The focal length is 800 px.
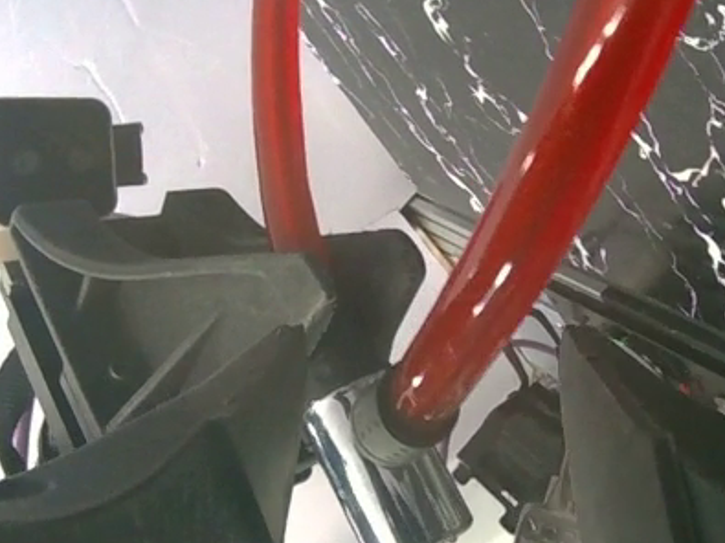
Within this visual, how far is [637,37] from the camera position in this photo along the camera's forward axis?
0.279 ft

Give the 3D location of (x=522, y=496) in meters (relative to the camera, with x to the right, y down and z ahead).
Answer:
(0.101, 0.140, 0.495)

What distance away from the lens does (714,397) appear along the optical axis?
0.487m

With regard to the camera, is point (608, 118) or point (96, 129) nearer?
point (608, 118)

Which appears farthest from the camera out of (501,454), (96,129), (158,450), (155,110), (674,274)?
(155,110)

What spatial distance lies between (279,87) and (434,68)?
1.029ft

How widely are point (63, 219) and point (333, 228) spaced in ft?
1.771

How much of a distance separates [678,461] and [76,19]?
63.9 centimetres

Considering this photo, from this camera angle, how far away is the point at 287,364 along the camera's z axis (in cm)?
12.3

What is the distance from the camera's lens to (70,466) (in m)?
0.085

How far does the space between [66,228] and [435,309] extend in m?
0.147

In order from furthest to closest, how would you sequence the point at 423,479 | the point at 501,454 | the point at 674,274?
the point at 501,454 → the point at 674,274 → the point at 423,479

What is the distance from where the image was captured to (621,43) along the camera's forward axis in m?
0.086

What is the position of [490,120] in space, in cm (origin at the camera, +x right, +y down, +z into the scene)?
(7.5, -8.8, 45.5)

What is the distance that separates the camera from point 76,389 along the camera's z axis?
8.55 inches

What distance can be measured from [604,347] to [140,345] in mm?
136

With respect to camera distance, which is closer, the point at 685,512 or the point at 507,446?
the point at 685,512

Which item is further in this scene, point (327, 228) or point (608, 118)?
point (327, 228)

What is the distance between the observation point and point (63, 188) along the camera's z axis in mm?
281

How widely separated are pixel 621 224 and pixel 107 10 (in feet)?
1.434

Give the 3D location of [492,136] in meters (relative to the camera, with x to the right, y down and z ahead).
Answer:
(0.080, -0.082, 0.476)

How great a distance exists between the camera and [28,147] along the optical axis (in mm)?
271

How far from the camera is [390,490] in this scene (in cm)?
17.2
